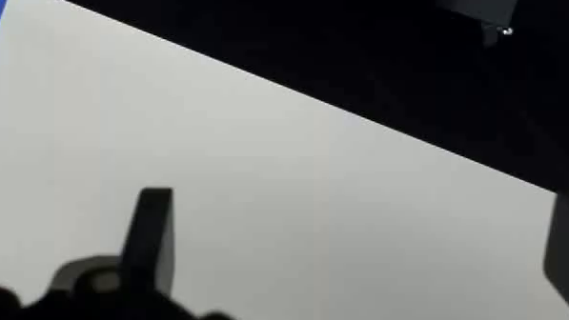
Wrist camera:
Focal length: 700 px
(1) Can you tell how far the spot at pixel (56, 149) is from the camera, in m?
Solution: 0.588 metres
(2) Camera distance of the spot at pixel (30, 37), in m?
Solution: 0.577 metres
(3) In this picture, how far from the camera is the spot at pixel (406, 289), in m?
Solution: 0.595 metres
(4) Give me the depth of the spot at pixel (52, 198). Report lengths in m.
Solution: 0.594 metres
(5) How far away does the spot at pixel (3, 35) sit from the point where this was shot, in m?
Solution: 0.577 metres
